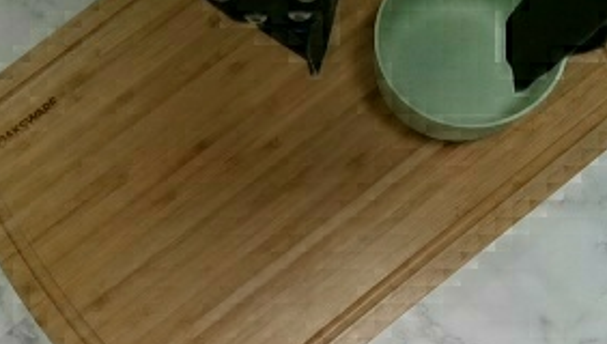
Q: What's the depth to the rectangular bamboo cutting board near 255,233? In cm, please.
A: 43.4
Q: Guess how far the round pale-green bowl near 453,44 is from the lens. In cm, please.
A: 44.9
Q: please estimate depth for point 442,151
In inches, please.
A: 17.4
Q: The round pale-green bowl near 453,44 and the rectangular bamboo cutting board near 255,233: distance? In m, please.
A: 0.183
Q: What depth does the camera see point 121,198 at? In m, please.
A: 0.439
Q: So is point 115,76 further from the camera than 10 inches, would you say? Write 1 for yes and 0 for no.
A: 1
